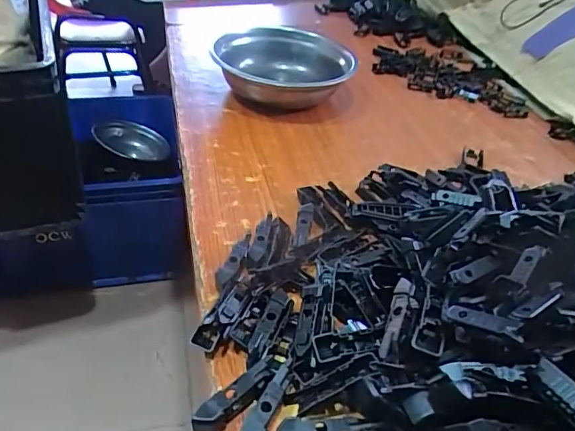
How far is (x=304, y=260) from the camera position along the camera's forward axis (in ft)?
1.34

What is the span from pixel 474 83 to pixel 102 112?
0.93 meters

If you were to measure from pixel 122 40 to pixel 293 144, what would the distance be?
108.3 centimetres

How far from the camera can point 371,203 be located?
1.510ft

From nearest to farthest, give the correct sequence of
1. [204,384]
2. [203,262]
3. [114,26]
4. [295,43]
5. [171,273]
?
[203,262], [295,43], [204,384], [171,273], [114,26]

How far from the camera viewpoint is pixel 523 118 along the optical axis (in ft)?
2.26

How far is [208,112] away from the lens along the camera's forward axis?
1.972 ft

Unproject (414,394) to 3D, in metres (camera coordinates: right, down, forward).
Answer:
(0.078, 0.111, 0.291)

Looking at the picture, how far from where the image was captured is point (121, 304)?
1058 mm

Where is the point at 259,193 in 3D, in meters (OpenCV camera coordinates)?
(-0.030, -0.023, 0.488)

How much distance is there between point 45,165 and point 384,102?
54.9cm

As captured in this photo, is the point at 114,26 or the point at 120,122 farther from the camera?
the point at 114,26

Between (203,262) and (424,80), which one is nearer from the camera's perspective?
(203,262)

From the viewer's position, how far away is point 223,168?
0.52 meters

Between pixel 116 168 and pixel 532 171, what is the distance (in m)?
0.87

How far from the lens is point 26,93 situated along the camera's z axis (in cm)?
61.5

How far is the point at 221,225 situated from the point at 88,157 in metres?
0.77

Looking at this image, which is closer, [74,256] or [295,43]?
[295,43]

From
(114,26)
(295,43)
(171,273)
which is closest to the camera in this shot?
(295,43)

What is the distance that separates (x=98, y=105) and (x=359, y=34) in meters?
0.74

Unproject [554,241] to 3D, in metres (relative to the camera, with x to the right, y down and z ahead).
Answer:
(0.189, 0.018, 0.341)

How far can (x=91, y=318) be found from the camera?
3.380ft

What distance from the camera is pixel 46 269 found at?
102.5 centimetres
